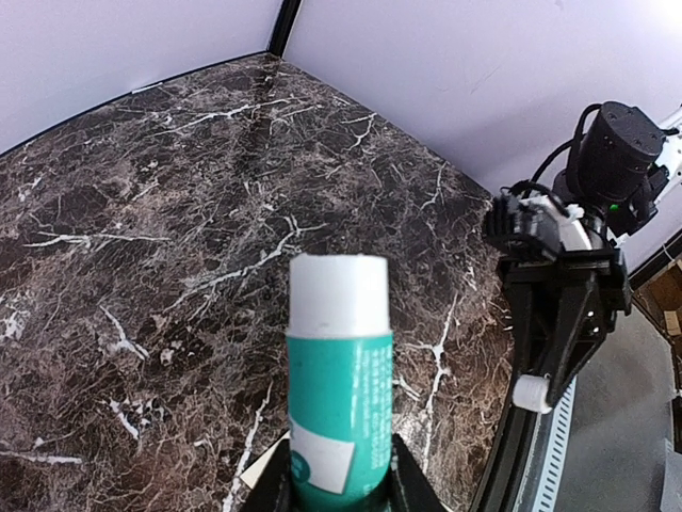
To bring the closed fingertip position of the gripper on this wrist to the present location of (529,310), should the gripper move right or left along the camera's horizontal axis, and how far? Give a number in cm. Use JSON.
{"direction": "right", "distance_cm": 13.1}

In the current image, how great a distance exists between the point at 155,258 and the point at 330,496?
1.114ft

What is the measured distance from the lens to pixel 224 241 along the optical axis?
1.291 ft

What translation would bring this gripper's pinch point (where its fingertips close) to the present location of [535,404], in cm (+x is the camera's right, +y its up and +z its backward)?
(12.5, -3.8, -10.0)

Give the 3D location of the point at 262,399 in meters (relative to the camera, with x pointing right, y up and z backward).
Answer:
(-0.061, -0.126, -0.305)

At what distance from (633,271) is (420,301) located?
613 millimetres

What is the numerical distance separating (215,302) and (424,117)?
0.607 m

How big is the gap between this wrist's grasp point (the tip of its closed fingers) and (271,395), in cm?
23.5

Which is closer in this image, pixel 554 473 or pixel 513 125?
pixel 554 473

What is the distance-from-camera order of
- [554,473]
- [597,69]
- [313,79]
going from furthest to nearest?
[313,79], [597,69], [554,473]

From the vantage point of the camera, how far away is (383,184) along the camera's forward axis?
0.560 m

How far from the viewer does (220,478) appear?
0.820 ft

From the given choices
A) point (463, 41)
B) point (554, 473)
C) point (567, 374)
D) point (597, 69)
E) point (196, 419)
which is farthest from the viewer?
point (463, 41)

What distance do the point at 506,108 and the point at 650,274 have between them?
503mm

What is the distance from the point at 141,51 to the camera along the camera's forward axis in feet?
1.586

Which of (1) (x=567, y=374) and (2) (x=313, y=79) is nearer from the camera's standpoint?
(1) (x=567, y=374)

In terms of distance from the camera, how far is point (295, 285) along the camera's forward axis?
7.7 centimetres

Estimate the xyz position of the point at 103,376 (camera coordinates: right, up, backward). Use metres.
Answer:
(-0.196, -0.102, -0.262)

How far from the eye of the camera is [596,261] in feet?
0.653

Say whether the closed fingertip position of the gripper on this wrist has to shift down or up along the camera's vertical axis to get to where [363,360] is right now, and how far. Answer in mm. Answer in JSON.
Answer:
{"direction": "up", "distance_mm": 33}

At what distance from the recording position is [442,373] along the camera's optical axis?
0.387m

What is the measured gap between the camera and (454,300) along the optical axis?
1.518 feet

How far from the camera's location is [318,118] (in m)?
0.618

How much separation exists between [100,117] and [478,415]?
64.5 centimetres

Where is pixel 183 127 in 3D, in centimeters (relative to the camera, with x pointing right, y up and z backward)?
(-21.8, 19.1, -48.6)

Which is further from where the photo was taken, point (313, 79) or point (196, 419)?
point (313, 79)

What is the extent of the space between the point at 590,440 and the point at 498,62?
2.197ft
